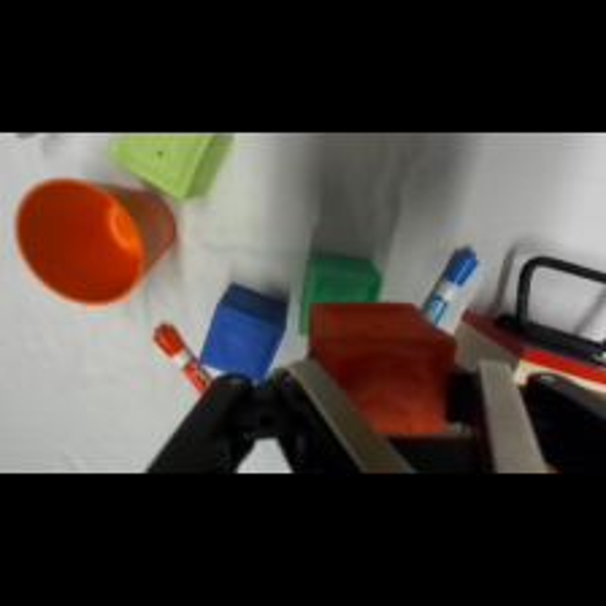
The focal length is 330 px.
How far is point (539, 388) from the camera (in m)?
0.106
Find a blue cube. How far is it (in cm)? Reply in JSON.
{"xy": [247, 328], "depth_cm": 25.7}
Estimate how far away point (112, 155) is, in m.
0.214
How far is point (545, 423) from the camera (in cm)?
10.4
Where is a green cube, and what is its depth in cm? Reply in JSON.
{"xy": [185, 166], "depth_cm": 21.6}
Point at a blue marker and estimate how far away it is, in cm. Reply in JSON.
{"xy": [463, 263], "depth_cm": 26.9}
